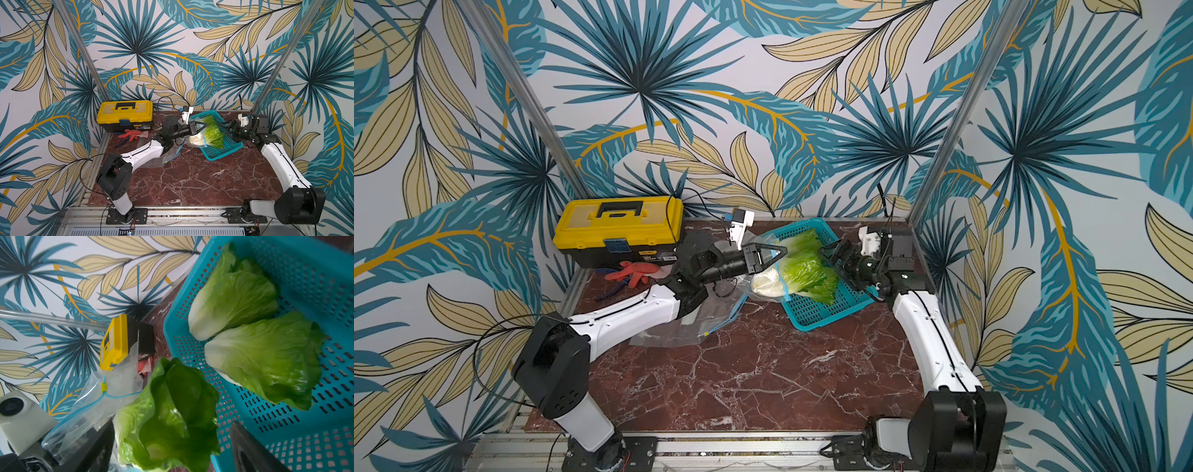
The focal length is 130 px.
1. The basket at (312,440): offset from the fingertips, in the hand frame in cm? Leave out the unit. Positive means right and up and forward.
+19.8, -9.8, +5.4
